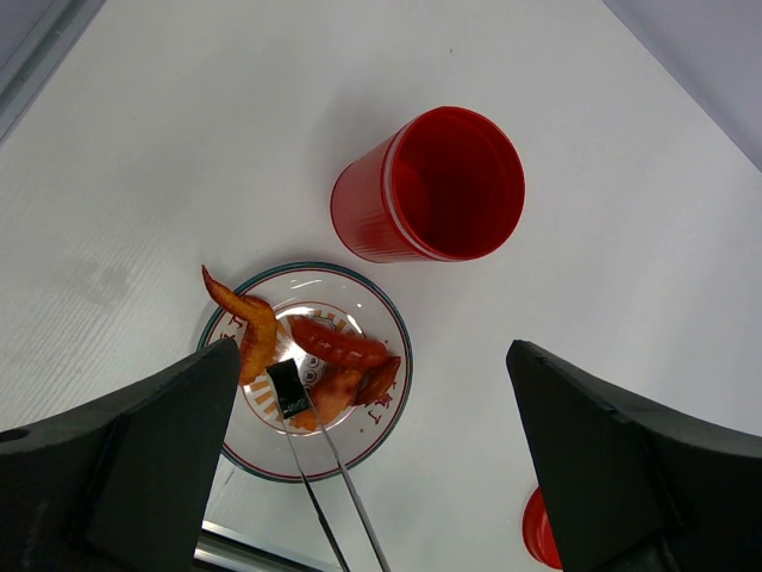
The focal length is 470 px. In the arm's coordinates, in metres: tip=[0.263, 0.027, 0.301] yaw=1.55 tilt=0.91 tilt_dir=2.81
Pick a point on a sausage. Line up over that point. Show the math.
Sausage: pixel (339, 346)
Going straight down, the gripper lands at: (264, 306)
Error right in the picture: about 0.067 m
Error up in the picture: about -0.036 m
Picture right, in the arm's axes = (cos(yaw), sin(yaw)) = (cos(1.55), sin(1.55)) = (0.021, 1.000)
Picture up, in the arm's axes = (-sin(yaw), cos(yaw)) = (-1.000, 0.021)
Move = error right * picture right + error up * picture up = 0.067 * (0.021, 1.000) + (-0.036) * (-1.000, 0.021) = (0.037, 0.066) m
Goal = tip + move = (0.263, 0.027) + (0.037, 0.066) = (0.300, 0.093) m
Length of the move = sqrt(0.037^2 + 0.066^2) = 0.076 m
Lined up already (within 0.02 m)? 0.076 >= 0.02, so no
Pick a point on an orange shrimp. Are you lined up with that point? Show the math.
Orange shrimp: pixel (262, 327)
Going straight down, the gripper lands at: (264, 306)
Error right in the picture: about -0.002 m
Error up in the picture: about -0.017 m
Picture right, in the arm's axes = (cos(yaw), sin(yaw)) = (cos(1.55), sin(1.55)) = (0.021, 1.000)
Picture up, in the arm's axes = (-sin(yaw), cos(yaw)) = (-1.000, 0.021)
Move = error right * picture right + error up * picture up = -0.002 * (0.021, 1.000) + (-0.017) * (-1.000, 0.021) = (0.017, -0.002) m
Goal = tip + move = (0.263, 0.027) + (0.017, -0.002) = (0.280, 0.025) m
Length of the move = sqrt(0.017^2 + (-0.002)^2) = 0.017 m
Lined up (within 0.02 m)? 0.017 < 0.02, so yes
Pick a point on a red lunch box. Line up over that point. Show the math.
Red lunch box: pixel (435, 184)
Going straight down, the gripper lands at: (264, 306)
Error right in the picture: about 0.157 m
Error up in the picture: about 0.116 m
Picture right, in the arm's axes = (cos(yaw), sin(yaw)) = (cos(1.55), sin(1.55)) = (0.021, 1.000)
Picture up, in the arm's axes = (-sin(yaw), cos(yaw)) = (-1.000, 0.021)
Move = error right * picture right + error up * picture up = 0.157 * (0.021, 1.000) + 0.116 * (-1.000, 0.021) = (-0.113, 0.159) m
Goal = tip + move = (0.263, 0.027) + (-0.113, 0.159) = (0.150, 0.186) m
Length of the move = sqrt((-0.113)^2 + 0.159^2) = 0.195 m
Lined up already (within 0.02 m)? 0.195 >= 0.02, so no
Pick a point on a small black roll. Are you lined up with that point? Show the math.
Small black roll: pixel (287, 389)
Going straight down, the gripper lands at: (264, 306)
Error right in the picture: about 0.023 m
Error up in the picture: about -0.075 m
Picture right, in the arm's axes = (cos(yaw), sin(yaw)) = (cos(1.55), sin(1.55)) = (0.021, 1.000)
Picture up, in the arm's axes = (-sin(yaw), cos(yaw)) = (-1.000, 0.021)
Move = error right * picture right + error up * picture up = 0.023 * (0.021, 1.000) + (-0.075) * (-1.000, 0.021) = (0.075, 0.021) m
Goal = tip + move = (0.263, 0.027) + (0.075, 0.021) = (0.338, 0.048) m
Length of the move = sqrt(0.075^2 + 0.021^2) = 0.078 m
Lined up (within 0.02 m)? 0.078 >= 0.02, so no
